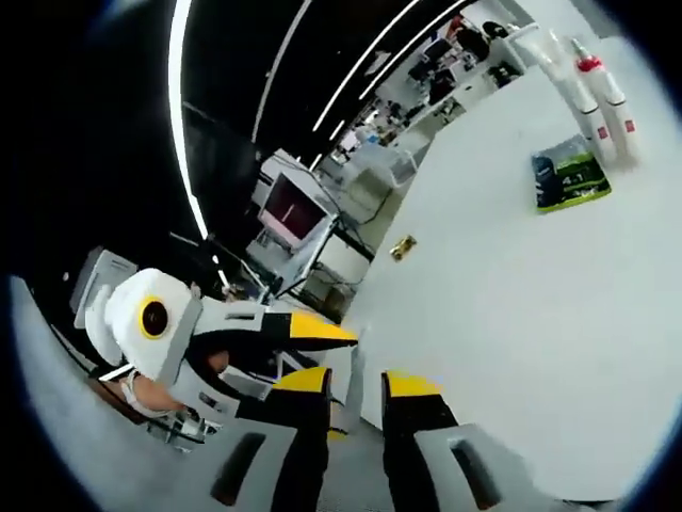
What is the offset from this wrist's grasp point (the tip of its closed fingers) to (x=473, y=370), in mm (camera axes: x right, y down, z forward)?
(105, 46, 56)

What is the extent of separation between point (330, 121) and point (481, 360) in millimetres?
5995

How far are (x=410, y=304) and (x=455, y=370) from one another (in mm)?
151

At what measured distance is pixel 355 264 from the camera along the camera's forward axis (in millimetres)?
2074

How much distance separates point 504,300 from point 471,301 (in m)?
0.046

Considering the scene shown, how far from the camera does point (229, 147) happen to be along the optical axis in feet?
1.663

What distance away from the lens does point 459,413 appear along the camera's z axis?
0.163 m

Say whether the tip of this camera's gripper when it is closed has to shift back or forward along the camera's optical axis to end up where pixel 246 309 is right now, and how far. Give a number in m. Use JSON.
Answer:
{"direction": "forward", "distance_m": 0.026}

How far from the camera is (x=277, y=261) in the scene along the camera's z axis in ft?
19.306

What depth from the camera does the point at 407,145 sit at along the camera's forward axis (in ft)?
7.234

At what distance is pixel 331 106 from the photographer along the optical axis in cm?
443.4

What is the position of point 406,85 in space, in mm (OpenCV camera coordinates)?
(1209, -4300, 3953)

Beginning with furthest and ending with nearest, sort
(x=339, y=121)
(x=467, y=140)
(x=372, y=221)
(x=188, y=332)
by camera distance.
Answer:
1. (x=339, y=121)
2. (x=372, y=221)
3. (x=467, y=140)
4. (x=188, y=332)

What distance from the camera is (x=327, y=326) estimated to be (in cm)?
15.0

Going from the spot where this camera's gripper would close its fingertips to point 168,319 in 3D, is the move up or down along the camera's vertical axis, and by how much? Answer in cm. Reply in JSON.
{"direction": "up", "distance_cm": 2.1}

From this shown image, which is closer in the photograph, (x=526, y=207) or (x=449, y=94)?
(x=526, y=207)

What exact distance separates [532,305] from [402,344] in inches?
7.25

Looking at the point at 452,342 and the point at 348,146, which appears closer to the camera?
the point at 452,342

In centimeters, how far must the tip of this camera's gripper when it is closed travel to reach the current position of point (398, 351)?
18.8

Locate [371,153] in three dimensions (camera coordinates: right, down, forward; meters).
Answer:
(0.162, -1.156, 2.067)

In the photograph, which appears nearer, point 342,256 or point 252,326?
point 252,326

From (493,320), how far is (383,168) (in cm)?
204.5

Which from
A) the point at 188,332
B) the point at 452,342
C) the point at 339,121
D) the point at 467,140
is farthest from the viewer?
the point at 339,121

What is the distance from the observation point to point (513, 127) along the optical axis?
360mm

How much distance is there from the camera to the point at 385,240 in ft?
1.991

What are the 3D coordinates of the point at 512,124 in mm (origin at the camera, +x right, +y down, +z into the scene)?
(386, -354, 370)

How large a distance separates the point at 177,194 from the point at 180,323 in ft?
10.577
